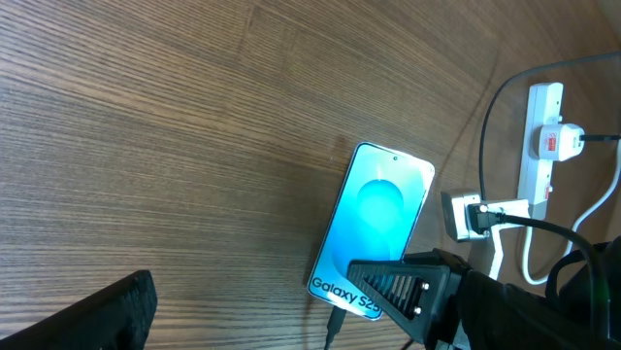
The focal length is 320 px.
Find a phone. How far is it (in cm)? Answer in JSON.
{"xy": [384, 190], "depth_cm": 27.9}
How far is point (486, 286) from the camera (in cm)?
8.2
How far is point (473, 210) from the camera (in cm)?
24.4
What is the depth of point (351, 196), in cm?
28.1
